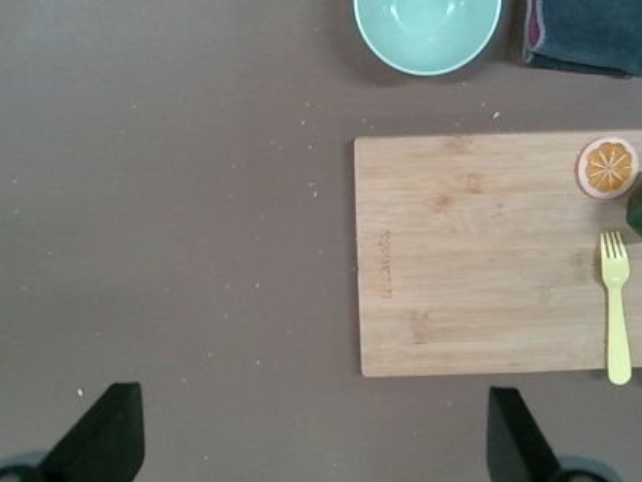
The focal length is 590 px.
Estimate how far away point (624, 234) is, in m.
0.551
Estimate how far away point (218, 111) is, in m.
0.544
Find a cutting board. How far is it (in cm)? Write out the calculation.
Pixel: (479, 229)
Edges: (531, 134), (538, 370)
Size in pixels = √((538 - 531)² + (370 - 134)²) = 236 px
True size ≈ 23.5 cm
Distance = focal length × true size / size in pixels = 590 × 23.5 / 236 = 58.8 cm
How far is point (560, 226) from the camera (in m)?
0.550
